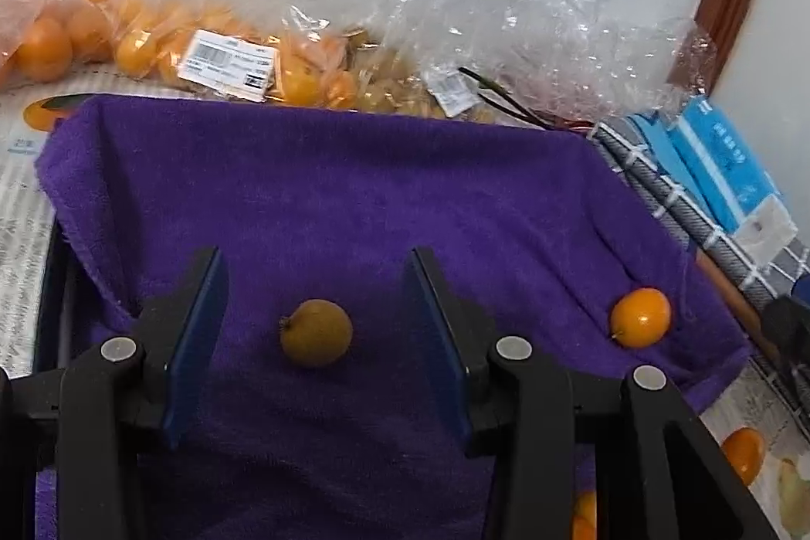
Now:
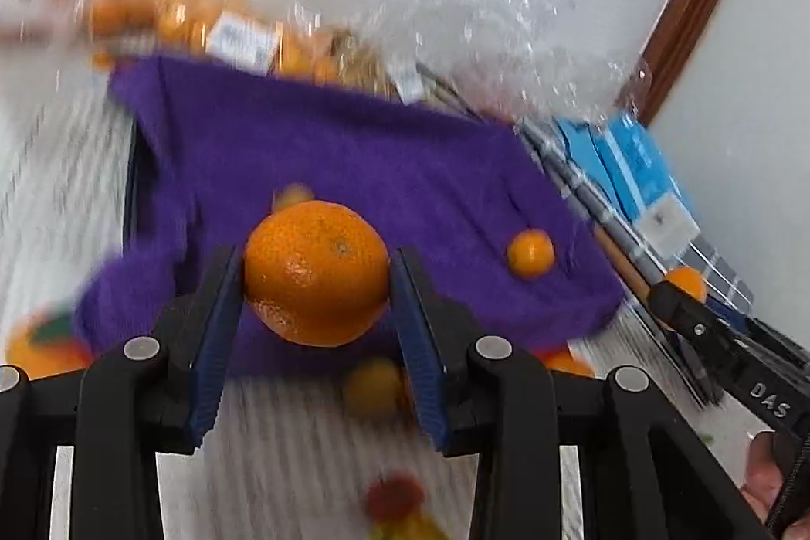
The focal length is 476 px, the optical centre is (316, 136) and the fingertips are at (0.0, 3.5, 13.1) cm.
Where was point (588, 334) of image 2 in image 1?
[708, 403]
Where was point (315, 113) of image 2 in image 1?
[333, 156]
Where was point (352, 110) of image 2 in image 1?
[384, 143]
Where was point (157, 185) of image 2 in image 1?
[99, 310]
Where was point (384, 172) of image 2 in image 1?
[440, 232]
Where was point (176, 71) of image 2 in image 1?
[125, 124]
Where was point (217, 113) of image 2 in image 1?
[191, 178]
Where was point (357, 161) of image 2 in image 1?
[401, 220]
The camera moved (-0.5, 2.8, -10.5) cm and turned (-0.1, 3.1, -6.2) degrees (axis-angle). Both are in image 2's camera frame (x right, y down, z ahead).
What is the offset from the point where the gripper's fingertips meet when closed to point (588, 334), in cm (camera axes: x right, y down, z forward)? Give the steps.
Same point in image 1: (708, 403)
Lens distortion: too large to triangulate
Depth by eye ~ 27.4 cm
Right of the camera ~ 19.1 cm
Down from the camera ~ 13.9 cm
Offset = (right, down, depth) - fingertips = (19.1, 13.9, 27.4) - (0.0, 3.5, 13.1) = (19.1, 10.4, 14.3) cm
Is that point where the fingertips would close? no
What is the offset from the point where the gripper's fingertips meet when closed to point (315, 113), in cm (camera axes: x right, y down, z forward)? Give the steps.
Same point in image 1: (333, 156)
Lens distortion: small
Without the rotation = (333, 156) rotated by (0.1, -3.1, 6.2) degrees = (305, 155)
Shift in y = 155 - 113 = 42 px
Pixels from centre = 155 - 136 = 19 px
Depth = (focal length * move down - pixels from centre * move ahead) / shift = (476 * 2.8 - 19 * (-10.5)) / 42 = (1332.8 - (-199.5)) / 42 = 1532.3 / 42 = 36.5 cm
Right of the camera = (x - centre x) * depth / focal length = (315 - 316) * 36.5 / 476 = -0.1 cm
Down from the camera = (y - centre y) * depth / focal length = (113 - 136) * 36.5 / 476 = -1.8 cm
Offset = (right, down, depth) - fingertips = (-0.1, -1.8, 36.5) - (0.0, 3.5, 13.1) = (-0.1, -5.3, 23.4) cm
Is that point where the fingertips would close? no
